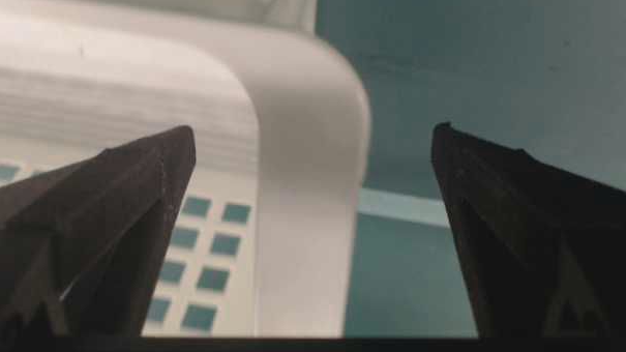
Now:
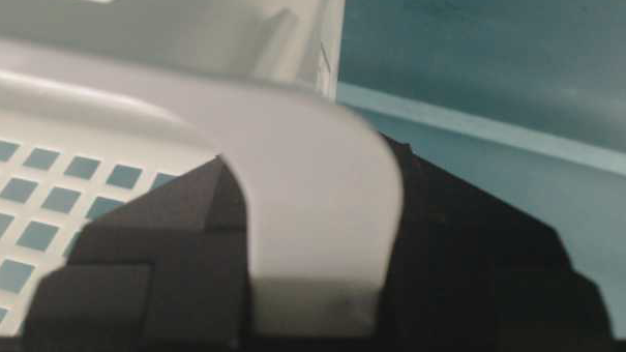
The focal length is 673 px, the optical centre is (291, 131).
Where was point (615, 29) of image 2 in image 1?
[624, 68]
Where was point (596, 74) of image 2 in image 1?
[603, 132]
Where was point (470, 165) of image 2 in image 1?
[440, 262]
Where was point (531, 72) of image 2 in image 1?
[506, 139]
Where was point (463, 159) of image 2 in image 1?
[429, 257]
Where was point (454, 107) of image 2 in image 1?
[405, 192]
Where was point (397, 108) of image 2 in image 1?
hidden
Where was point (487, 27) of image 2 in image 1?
[432, 84]
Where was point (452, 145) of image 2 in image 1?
[411, 240]
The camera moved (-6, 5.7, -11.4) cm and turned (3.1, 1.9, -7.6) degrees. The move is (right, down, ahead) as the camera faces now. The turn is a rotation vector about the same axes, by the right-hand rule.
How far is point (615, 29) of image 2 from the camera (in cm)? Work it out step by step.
Match in image 1: (624, 68)
Lens distortion: small
Corrected for the turn = (624, 68) rotated by (-3.1, -1.9, 7.6) degrees = (599, 147)
Parallax in y = 147 − 29 = 118 px
Pixels from centre = 147 − 131 = 16 px
Depth = (focal length × move down − pixels from centre × move ahead) / parallax = (673 × 5.7 − 16 × (-11.4)) / 118 = (3836.1 − (-182.4)) / 118 = 4018.5 / 118 = 34.1 cm
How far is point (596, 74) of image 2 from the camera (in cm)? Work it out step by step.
Match in image 1: (603, 132)
Lens distortion: small
Corrected for the turn = (603, 132) rotated by (-3.1, -1.9, 7.6) degrees = (572, 207)
Parallax in y = 207 − 74 = 133 px
Pixels from centre = 207 − 131 = 76 px
Depth = (focal length × move down − pixels from centre × move ahead) / parallax = (673 × 5.7 − 76 × (-11.4)) / 133 = (3836.1 − (-866.4)) / 133 = 4702.5 / 133 = 35.4 cm
